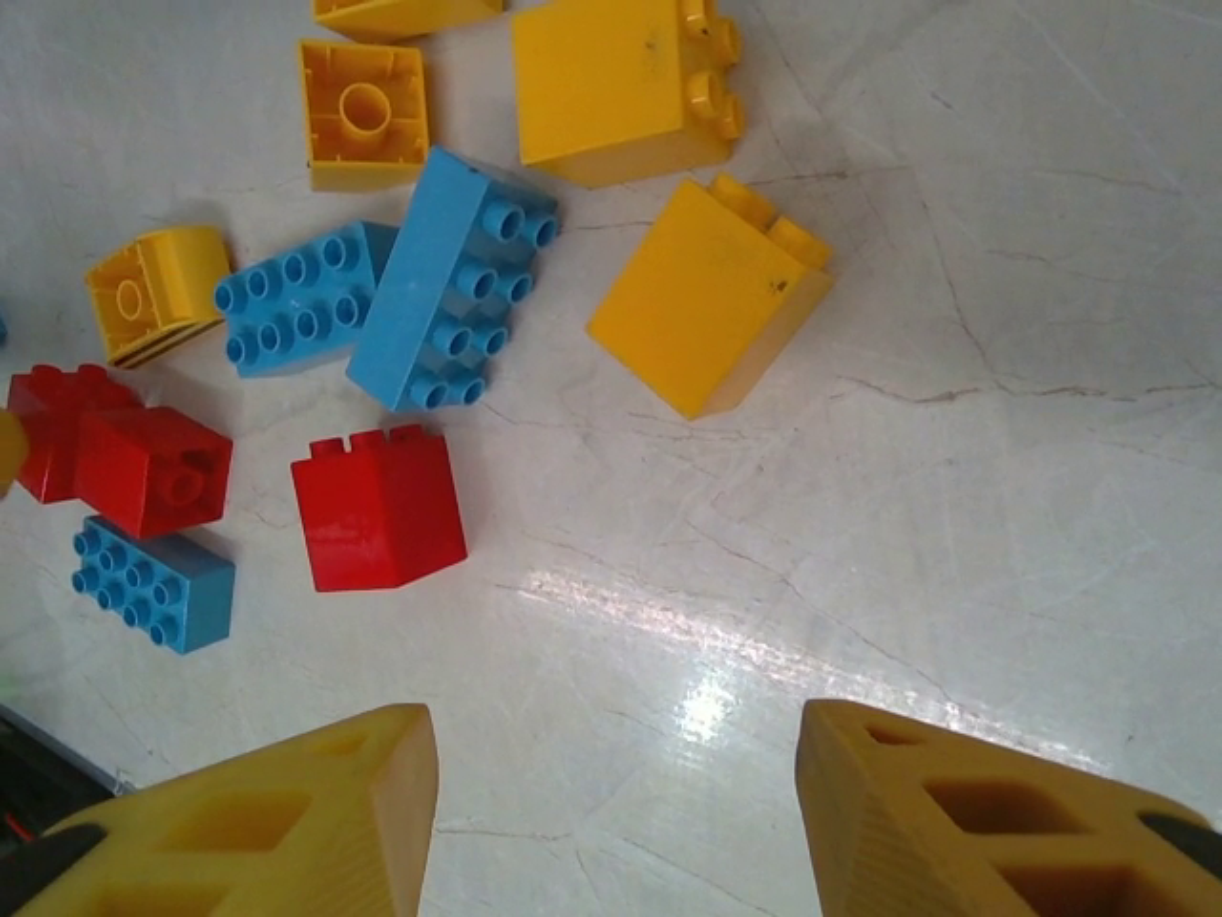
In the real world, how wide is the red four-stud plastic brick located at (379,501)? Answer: About 4.4cm
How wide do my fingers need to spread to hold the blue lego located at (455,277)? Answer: About 3.5cm
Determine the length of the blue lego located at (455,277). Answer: About 6.4cm
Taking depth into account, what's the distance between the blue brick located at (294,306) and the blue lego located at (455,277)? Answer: About 6.8cm
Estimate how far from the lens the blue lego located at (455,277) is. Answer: About 18.0cm
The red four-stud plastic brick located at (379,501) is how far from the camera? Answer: About 19.9cm
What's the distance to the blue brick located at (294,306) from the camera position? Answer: About 22.0cm
